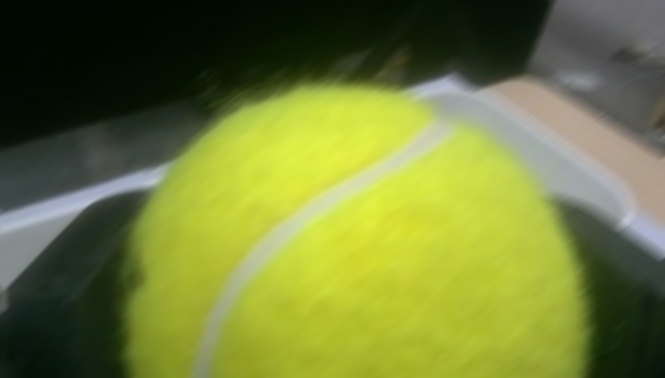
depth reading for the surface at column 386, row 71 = 168 cm
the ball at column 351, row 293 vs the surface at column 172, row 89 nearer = the ball at column 351, row 293
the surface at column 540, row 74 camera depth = 184 cm
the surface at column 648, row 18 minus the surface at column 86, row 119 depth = 101 cm
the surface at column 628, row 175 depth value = 41 cm
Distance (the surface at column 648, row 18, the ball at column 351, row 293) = 255 cm
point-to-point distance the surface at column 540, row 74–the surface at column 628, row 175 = 155 cm
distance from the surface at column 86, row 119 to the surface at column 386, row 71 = 89 cm
